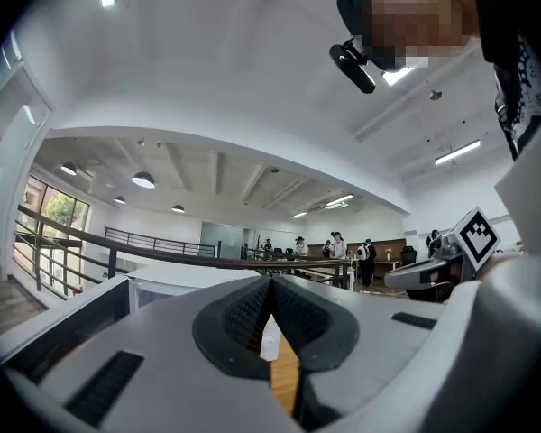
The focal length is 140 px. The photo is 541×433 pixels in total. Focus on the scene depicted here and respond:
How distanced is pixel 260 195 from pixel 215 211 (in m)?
1.896

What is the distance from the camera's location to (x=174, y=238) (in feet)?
14.626

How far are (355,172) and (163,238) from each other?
6.079m

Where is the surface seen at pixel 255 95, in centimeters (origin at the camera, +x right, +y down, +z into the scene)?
(-21.0, -170.2, 150.6)

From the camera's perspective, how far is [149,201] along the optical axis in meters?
4.142

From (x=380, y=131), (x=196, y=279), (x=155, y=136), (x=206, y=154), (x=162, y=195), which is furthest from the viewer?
(x=162, y=195)

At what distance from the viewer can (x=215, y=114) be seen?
4.073 feet

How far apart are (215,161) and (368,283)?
5914 mm

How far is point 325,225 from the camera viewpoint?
17.342 feet

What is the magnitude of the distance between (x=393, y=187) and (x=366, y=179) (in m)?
1.415

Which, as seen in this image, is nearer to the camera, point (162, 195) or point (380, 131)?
point (380, 131)

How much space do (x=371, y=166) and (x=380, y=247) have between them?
3.000m

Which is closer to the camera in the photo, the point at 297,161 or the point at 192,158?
the point at 297,161

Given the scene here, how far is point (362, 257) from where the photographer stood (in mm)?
3783

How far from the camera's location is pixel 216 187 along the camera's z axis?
16.157 ft

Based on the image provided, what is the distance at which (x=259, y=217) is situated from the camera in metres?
5.518

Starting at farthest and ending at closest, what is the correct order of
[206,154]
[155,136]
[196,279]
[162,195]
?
1. [162,195]
2. [206,154]
3. [155,136]
4. [196,279]

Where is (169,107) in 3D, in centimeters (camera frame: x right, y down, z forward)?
(-113.9, -120.4, 104.4)

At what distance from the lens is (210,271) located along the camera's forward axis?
1.616 feet

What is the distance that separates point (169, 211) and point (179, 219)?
49.6 cm

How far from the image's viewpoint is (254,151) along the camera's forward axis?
1369 mm

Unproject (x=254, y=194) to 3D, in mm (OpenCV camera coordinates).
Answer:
(-609, -851, 5161)

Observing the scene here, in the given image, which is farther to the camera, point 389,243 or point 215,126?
point 389,243
